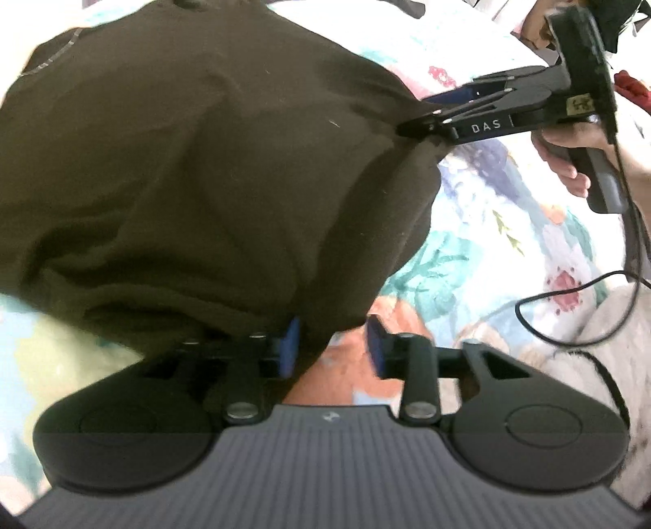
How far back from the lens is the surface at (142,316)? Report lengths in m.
I'd say 0.149 metres.
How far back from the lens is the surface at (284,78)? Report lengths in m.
I'd say 0.241 metres.
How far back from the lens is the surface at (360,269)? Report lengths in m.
I'd say 0.176 metres.
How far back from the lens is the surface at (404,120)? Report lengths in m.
I'd say 0.251 metres.
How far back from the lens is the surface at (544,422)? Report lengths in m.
I'd say 0.046 metres.
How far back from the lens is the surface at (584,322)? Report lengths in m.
I'd say 0.260 metres.
